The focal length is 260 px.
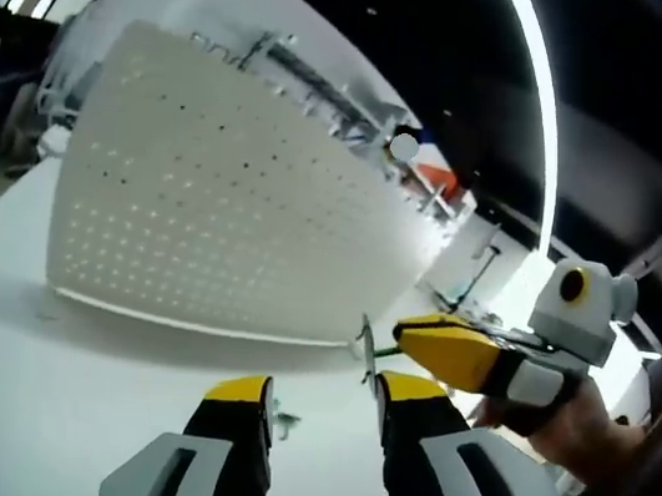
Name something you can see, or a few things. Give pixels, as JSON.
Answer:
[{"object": "green-tipped hook", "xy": [365, 348]}]

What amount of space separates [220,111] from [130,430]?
0.38 m

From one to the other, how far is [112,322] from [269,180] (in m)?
0.31

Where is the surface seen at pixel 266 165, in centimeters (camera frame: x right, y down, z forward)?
(-8.0, -10.3, 31.0)

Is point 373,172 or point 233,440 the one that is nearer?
point 233,440

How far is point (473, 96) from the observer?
2.26m

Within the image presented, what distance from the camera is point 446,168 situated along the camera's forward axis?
4.30m

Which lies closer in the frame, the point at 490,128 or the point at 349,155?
the point at 349,155

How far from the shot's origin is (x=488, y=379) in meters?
0.10

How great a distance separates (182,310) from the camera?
0.36 metres

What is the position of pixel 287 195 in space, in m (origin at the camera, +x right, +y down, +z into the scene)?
(-0.059, -0.072, 0.350)

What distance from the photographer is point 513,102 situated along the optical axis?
6.278 ft

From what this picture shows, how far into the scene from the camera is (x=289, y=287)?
45.1cm

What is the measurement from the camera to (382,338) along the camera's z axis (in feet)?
2.82

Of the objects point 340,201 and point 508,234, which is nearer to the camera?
point 340,201

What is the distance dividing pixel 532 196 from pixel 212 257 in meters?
4.41

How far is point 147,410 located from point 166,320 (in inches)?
6.54

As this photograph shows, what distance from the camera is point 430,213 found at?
4286mm
